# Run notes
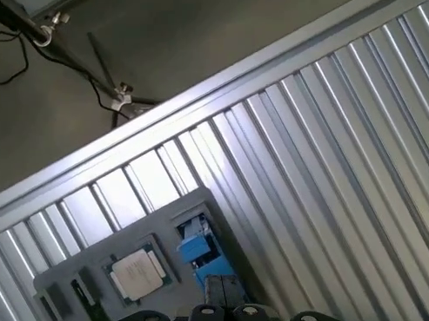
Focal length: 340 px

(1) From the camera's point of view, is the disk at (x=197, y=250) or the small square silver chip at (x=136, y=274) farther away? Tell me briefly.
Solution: The small square silver chip.
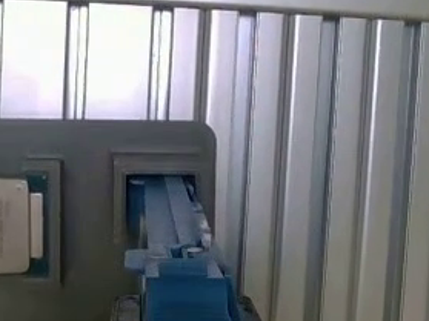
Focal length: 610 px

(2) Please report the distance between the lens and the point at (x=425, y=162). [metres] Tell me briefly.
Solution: The camera is 0.307 metres from the point at (x=425, y=162).
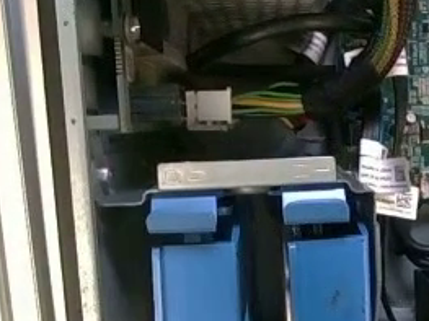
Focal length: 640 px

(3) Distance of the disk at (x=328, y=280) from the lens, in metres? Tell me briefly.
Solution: About 0.163 metres.
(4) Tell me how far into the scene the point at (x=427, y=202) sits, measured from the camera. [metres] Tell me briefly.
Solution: The depth is 0.297 metres.
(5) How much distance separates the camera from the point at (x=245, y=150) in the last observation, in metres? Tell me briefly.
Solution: 0.229 metres or so.
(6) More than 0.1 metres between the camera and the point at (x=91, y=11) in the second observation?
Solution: yes
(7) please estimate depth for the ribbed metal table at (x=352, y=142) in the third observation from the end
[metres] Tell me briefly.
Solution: I'd say 0.359 metres.
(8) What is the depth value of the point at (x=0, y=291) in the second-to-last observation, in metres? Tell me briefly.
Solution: I'd estimate 0.270 metres.
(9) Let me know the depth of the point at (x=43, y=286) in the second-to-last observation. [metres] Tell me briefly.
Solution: Depth: 0.267 metres.
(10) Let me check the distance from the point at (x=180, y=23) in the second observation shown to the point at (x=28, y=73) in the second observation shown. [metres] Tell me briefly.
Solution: Just about 0.074 metres.
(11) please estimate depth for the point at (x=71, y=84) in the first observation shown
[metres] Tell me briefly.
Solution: Close to 1.170 metres.
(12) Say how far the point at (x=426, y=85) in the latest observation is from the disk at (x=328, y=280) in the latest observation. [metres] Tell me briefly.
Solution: The distance is about 0.161 metres.
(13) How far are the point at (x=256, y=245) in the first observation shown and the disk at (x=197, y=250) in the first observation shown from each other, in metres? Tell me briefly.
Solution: About 0.178 metres.
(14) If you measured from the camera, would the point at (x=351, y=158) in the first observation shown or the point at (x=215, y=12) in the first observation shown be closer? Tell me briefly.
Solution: The point at (x=351, y=158) in the first observation shown, I think.
